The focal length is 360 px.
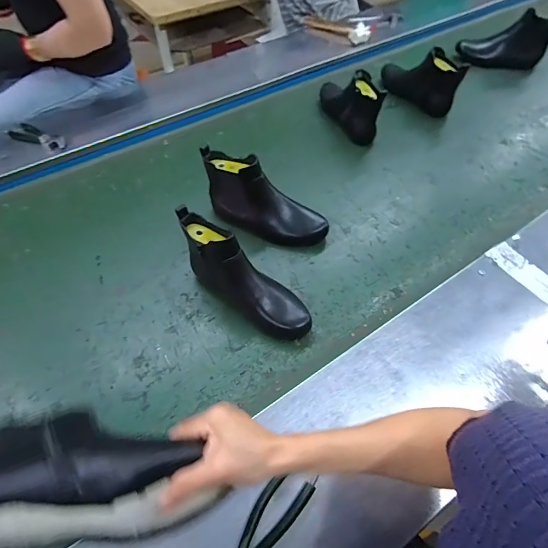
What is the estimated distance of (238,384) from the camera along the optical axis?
55.8 centimetres

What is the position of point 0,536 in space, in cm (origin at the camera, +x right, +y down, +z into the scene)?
(-22.4, 21.6, 28.3)

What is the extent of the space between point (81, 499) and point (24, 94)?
3.579ft

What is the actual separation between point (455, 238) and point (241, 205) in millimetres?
436

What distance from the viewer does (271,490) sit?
42.9 cm

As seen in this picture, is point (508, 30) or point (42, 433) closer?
point (42, 433)

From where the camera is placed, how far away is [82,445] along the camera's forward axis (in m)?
0.332

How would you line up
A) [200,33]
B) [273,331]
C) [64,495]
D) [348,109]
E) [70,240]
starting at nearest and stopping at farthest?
[64,495] < [273,331] < [70,240] < [348,109] < [200,33]

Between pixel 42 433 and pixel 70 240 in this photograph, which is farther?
pixel 70 240

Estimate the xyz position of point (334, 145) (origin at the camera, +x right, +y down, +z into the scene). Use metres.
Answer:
(0.161, -0.336, 0.982)

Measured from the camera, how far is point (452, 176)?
862 millimetres

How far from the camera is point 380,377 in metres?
0.533

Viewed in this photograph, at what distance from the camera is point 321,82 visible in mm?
1096

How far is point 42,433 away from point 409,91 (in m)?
1.138

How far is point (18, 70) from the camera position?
1.027m

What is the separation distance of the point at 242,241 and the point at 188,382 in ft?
0.999

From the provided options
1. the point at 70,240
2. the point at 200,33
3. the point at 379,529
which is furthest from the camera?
the point at 200,33

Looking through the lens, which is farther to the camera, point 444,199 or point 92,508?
point 444,199

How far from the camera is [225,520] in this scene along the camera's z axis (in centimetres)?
41.2

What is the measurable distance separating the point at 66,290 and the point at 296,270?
43.3 centimetres

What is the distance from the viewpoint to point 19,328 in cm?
62.2

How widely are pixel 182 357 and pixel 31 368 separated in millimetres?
239

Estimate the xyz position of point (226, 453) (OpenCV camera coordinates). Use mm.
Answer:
(-44, 167, 324)
